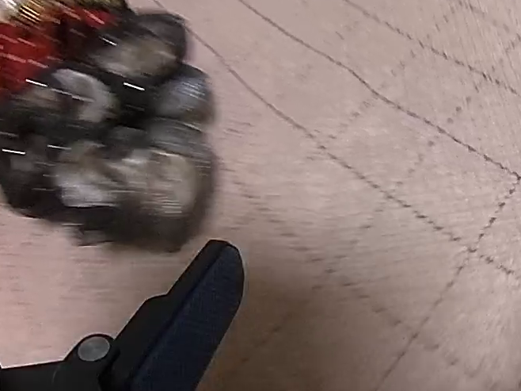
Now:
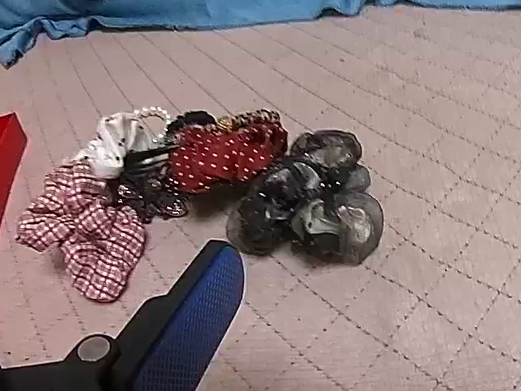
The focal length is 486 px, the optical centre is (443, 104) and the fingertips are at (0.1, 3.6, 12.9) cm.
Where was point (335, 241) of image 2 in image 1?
[113, 217]
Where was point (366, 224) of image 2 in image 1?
[183, 181]
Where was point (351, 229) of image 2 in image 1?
[147, 194]
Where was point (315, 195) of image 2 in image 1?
[88, 131]
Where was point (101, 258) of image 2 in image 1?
out of view
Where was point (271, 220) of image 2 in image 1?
[31, 175]
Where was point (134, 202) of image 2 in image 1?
out of view
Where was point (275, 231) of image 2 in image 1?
[39, 192]
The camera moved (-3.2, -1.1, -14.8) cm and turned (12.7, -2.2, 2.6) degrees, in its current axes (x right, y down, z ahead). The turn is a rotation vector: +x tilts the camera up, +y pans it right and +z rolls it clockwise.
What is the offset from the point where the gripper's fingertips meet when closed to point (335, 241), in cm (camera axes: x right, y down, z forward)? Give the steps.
In image 1: (113, 217)
Lens distortion: too large to triangulate
Estimated depth: about 26.1 cm
Right of the camera: about -6.1 cm
Down from the camera: about 7.7 cm
From the fingertips = (right, down, depth) - fingertips = (-6.1, 7.7, 26.1) - (0.1, 3.6, 12.9) = (-6.2, 4.1, 13.2) cm
Would the fingertips close on that exact spot? no
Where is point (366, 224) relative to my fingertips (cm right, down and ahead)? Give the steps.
In image 1: (183, 181)
Lens distortion: too large to triangulate
Estimated depth: about 27.5 cm
Right of the camera: about -4.5 cm
Down from the camera: about 6.9 cm
From the fingertips = (right, down, depth) - fingertips = (-4.5, 6.9, 27.5) - (0.1, 3.6, 12.9) = (-4.6, 3.3, 14.6) cm
Would the fingertips close on that exact spot? no
